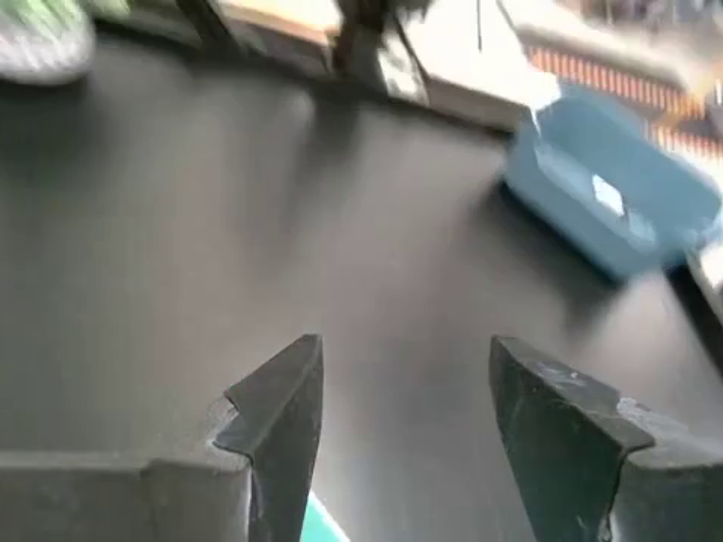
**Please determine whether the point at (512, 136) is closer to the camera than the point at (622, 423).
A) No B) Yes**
A

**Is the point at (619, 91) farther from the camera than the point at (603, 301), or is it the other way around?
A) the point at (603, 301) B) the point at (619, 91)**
B

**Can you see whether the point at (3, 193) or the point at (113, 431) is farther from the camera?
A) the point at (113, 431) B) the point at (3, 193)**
B

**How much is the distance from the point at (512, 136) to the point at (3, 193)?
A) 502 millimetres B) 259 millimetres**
A

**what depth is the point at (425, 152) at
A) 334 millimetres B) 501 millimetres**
B

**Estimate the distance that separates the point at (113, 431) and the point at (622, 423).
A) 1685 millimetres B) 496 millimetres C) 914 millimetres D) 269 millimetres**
D

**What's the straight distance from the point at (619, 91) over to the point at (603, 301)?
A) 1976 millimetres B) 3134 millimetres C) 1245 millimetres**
B

